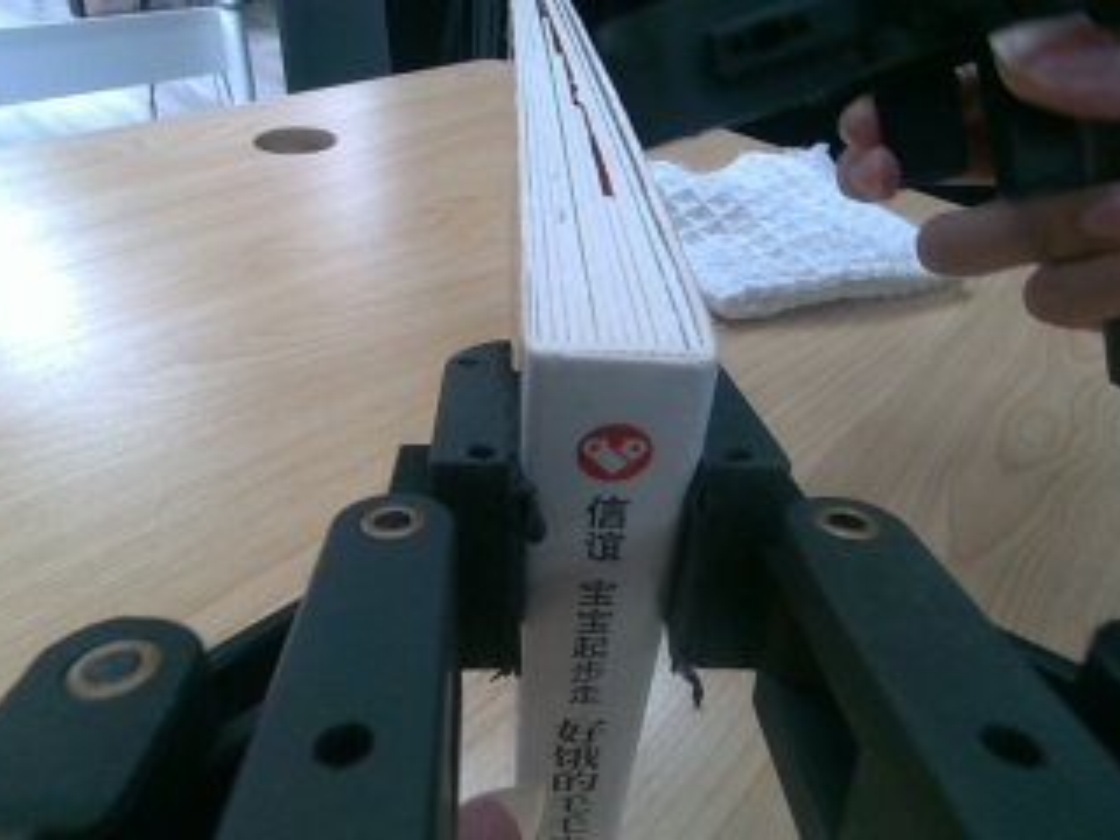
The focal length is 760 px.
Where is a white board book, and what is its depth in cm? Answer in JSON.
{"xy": [617, 358], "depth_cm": 7.2}
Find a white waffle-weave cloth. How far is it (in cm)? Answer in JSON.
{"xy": [792, 246], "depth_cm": 33.6}
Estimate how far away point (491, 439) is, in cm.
8.3
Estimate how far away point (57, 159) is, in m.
0.414
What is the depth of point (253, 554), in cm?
20.6
